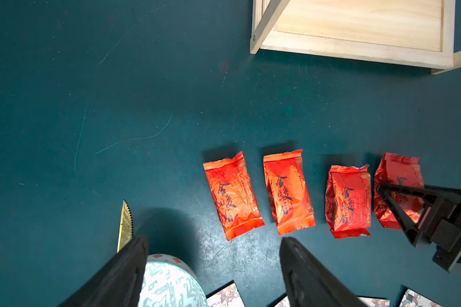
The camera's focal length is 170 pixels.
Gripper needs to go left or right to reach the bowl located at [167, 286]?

left

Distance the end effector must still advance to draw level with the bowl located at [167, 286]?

2.5 in

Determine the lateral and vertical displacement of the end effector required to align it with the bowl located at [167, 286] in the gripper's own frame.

left by 2.4 in, then down by 6.5 in

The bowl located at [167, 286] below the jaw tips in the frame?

yes

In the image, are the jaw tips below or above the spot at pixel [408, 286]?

above

